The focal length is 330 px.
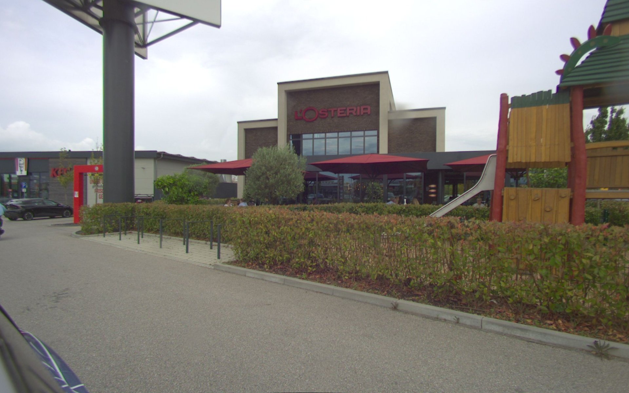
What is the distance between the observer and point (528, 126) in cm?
601

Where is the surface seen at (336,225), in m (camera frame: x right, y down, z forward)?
(0.43, 0.47, 5.21)

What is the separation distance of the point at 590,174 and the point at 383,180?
38.2 ft

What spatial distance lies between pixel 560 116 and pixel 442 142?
51.6 ft

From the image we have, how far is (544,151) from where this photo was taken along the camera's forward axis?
589 cm

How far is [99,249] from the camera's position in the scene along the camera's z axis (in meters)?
9.39

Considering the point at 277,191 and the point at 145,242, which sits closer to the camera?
the point at 277,191

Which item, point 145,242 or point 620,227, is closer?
point 620,227

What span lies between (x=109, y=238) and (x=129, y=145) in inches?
180

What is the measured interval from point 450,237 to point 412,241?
0.67 m

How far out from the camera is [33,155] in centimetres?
3625

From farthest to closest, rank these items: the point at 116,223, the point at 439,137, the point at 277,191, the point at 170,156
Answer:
the point at 170,156
the point at 439,137
the point at 116,223
the point at 277,191

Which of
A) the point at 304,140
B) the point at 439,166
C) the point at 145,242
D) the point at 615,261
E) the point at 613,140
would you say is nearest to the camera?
the point at 615,261

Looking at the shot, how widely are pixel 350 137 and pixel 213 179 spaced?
10.2 m

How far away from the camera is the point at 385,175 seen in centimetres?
1806

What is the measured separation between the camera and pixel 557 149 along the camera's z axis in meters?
5.79

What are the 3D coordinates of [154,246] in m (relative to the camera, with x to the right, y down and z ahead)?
(-4.53, 1.46, 9.55)

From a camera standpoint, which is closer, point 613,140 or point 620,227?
point 620,227

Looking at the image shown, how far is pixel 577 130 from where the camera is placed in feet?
18.4

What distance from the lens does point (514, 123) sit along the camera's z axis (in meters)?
6.20

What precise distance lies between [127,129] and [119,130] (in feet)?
1.08

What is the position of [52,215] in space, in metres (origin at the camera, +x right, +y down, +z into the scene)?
(-19.43, 1.45, 24.75)

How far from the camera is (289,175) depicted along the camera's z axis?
9.15 meters
